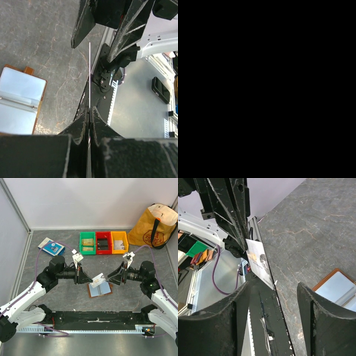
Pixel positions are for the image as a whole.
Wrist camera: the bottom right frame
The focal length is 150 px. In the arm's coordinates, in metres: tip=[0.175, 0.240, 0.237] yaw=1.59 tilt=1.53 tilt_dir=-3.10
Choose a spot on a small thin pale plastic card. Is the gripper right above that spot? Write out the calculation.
Small thin pale plastic card: at (256, 262)
Spot straight below the gripper: (337, 327)
Offset right in the image: about -0.024 m
Offset up in the image: about 0.039 m
Image right, in the arm's axes = (cos(yaw), sin(yaw)) = (cos(1.59), sin(1.59)) = (-0.019, 1.000)
Image up, in the arm's axes = (-sin(yaw), cos(yaw)) = (-1.000, -0.019)
Move = offset right * image right + offset up * image up = -0.024 * (-0.019, 1.000) + 0.039 * (-1.000, -0.019) = (-0.039, -0.025) m
New position = tip + move = (0.175, 0.240) + (-0.039, -0.025) = (0.136, 0.215) m
Length of the move = sqrt((-0.039)^2 + (-0.025)^2) = 0.046 m
Lined up (within 0.02 m)? 0.046 >= 0.02, so no
